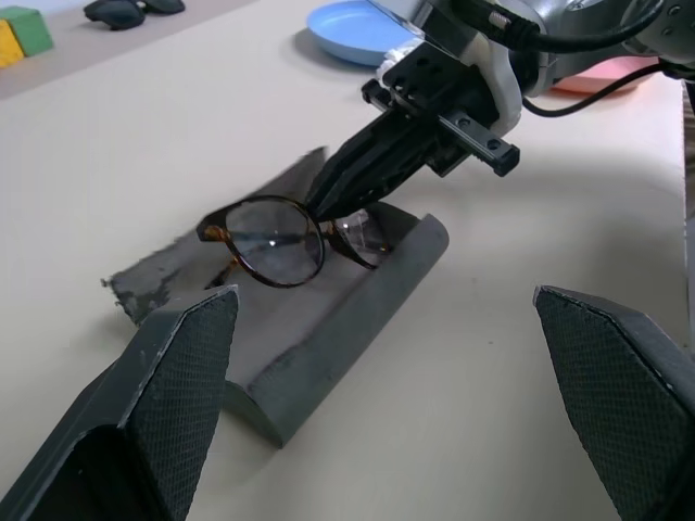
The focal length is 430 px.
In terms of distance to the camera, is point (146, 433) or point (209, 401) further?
point (209, 401)

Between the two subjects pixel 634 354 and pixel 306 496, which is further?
pixel 306 496

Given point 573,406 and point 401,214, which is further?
point 401,214

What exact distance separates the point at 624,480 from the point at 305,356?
140 millimetres

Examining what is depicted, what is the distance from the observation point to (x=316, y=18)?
0.53m

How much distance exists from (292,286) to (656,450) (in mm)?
179

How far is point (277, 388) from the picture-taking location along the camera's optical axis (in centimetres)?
18.0

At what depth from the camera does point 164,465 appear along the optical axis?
0.212ft

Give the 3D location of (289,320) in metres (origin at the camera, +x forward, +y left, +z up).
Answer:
(0.210, 0.028, -0.029)

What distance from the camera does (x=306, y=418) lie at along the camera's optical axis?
0.623ft

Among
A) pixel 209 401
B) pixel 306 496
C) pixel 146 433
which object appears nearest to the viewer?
pixel 146 433

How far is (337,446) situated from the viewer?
186 millimetres

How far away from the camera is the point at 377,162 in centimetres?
22.0

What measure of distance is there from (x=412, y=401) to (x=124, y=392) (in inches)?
6.35

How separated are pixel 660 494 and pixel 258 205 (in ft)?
0.64

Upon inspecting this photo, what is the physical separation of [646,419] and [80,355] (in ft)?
0.75

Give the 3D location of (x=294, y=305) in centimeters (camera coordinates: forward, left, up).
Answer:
(21.9, 2.6, -2.2)

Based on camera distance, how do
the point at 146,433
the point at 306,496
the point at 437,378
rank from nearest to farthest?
the point at 146,433, the point at 306,496, the point at 437,378

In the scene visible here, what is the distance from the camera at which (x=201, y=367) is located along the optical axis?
0.262ft

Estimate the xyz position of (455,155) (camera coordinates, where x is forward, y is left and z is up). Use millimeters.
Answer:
(239, -61, 60)

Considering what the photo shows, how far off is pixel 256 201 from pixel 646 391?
19.1 centimetres

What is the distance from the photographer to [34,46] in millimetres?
485

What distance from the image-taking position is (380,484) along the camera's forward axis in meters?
0.18
